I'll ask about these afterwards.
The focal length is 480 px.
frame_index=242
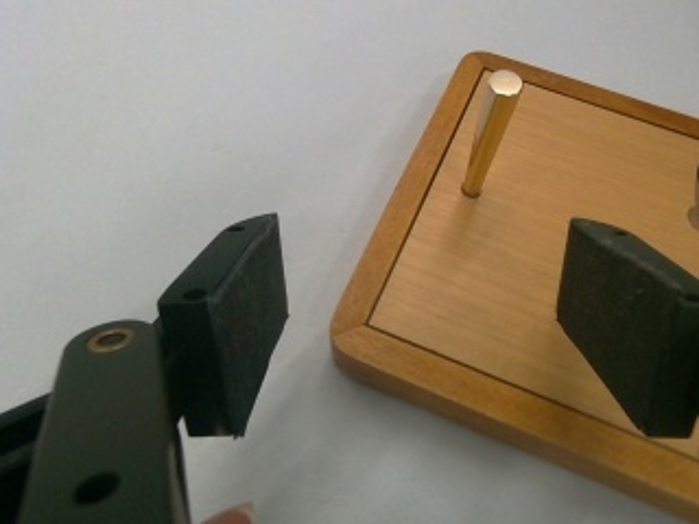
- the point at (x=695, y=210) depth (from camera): 136 millimetres.
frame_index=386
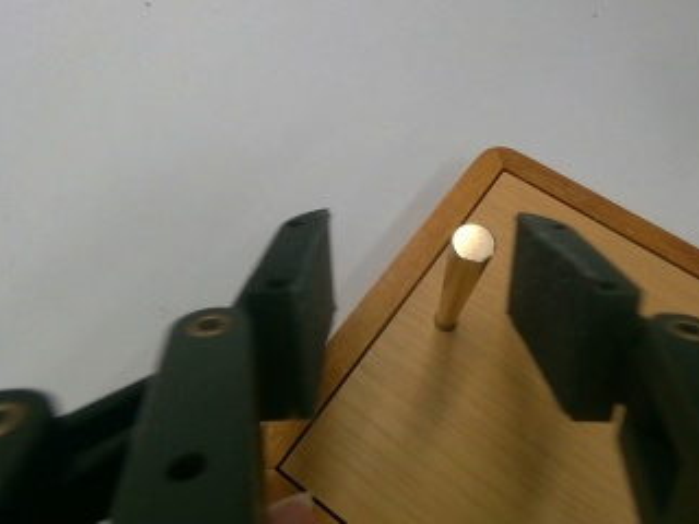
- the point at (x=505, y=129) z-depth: 177 millimetres.
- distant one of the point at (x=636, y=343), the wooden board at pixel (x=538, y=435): The wooden board at pixel (x=538, y=435).
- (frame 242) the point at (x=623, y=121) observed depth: 155 millimetres.
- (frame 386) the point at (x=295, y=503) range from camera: 106 millimetres.
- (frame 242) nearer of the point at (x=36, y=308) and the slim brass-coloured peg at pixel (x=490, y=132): The slim brass-coloured peg at pixel (x=490, y=132).
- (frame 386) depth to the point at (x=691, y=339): 66 millimetres.
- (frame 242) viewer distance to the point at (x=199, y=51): 196 millimetres.
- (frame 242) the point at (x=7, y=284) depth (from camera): 145 millimetres.
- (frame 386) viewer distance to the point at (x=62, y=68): 195 millimetres.
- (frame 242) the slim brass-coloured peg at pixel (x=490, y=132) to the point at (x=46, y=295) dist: 131 millimetres.
